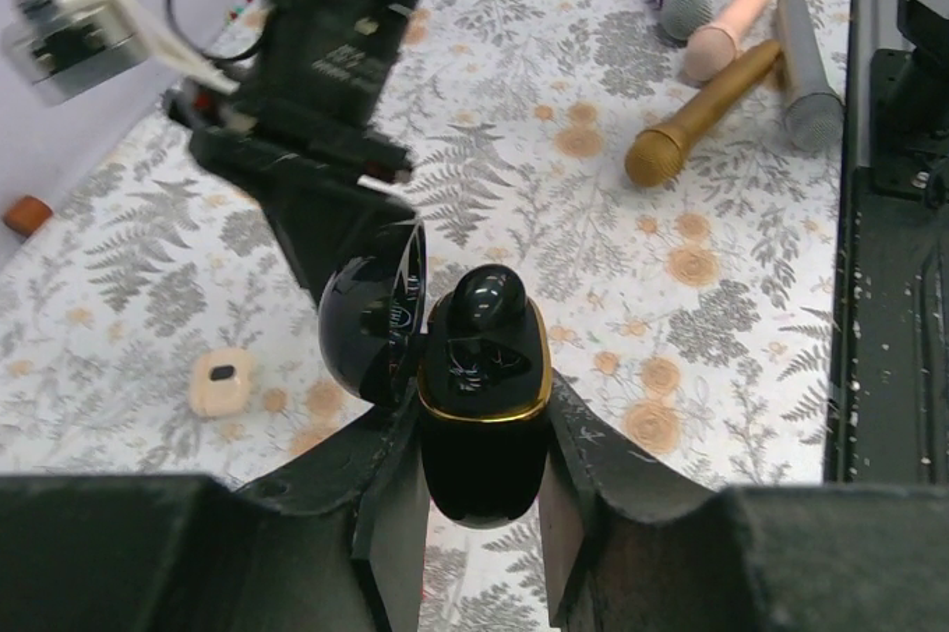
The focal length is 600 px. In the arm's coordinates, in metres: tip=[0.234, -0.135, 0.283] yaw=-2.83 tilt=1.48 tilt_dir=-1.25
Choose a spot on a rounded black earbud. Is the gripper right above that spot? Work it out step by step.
Rounded black earbud: at (487, 309)
Going straight down, the gripper lands at: (483, 380)
Offset right in the image ≈ 0.004 m
Offset up in the image ≈ -0.006 m, after correcting for the viewing angle (in raw pixels, the point is above the landing spot)
Image right, in the arm's axes = (cos(yaw), sin(yaw)) = (cos(-2.83), sin(-2.83)) = (-0.952, -0.307)
Image up, in the arm's axes = (-sin(yaw), cos(yaw)) = (0.307, -0.952)
Move = offset right · image right + offset up · image up = 0.004 · (-0.952, -0.307) + (-0.006) · (0.307, -0.952) = (-0.006, 0.004) m
New position = tip + move = (0.234, -0.135) + (-0.006, 0.004) = (0.228, -0.131) m
Distance to move = √((-0.006)² + 0.004²) = 0.007 m
Lined up (within 0.02 m)? 0.007 < 0.02, so yes
